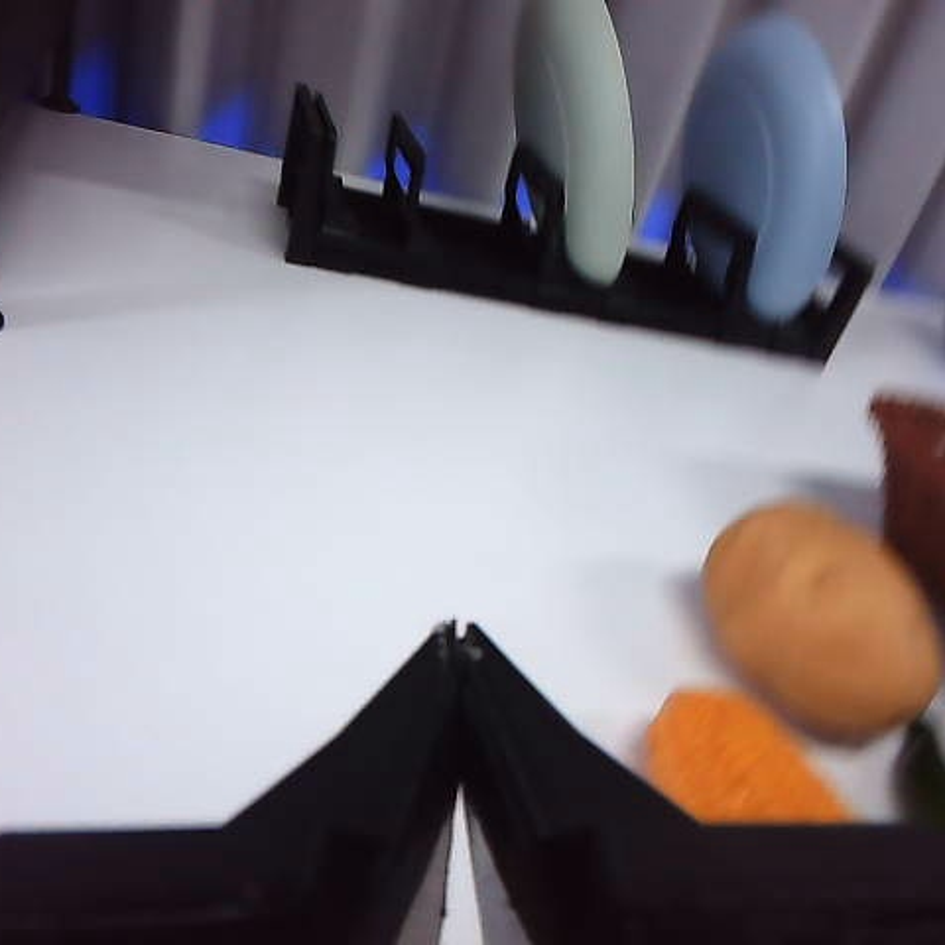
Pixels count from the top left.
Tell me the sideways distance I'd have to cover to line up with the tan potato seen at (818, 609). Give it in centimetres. right: 11.6 centimetres
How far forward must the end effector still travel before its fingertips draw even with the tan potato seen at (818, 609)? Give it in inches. 6.0 inches
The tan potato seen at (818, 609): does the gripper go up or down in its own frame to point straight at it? down
